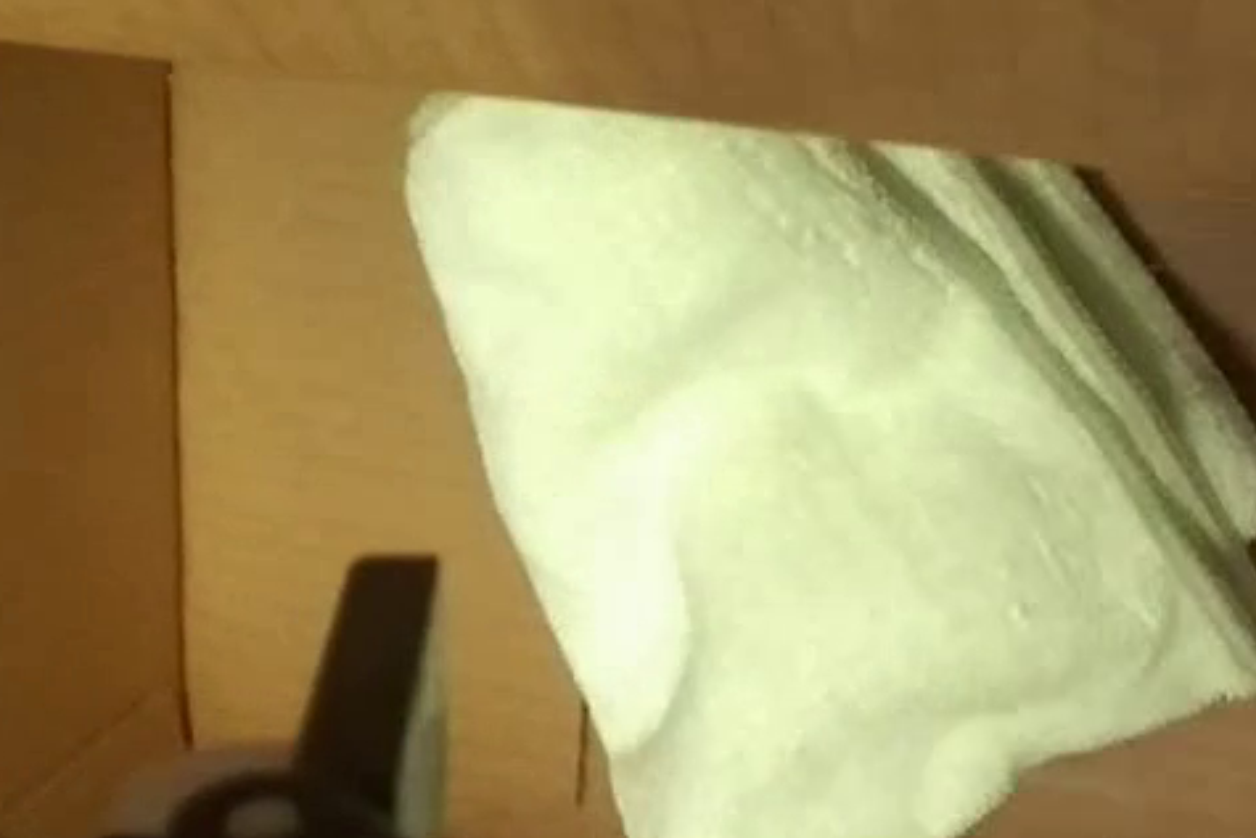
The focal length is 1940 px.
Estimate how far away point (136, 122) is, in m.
0.433
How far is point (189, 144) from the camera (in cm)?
44.7
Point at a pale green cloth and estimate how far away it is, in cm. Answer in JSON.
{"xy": [860, 456], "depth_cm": 37.0}
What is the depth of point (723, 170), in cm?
34.4
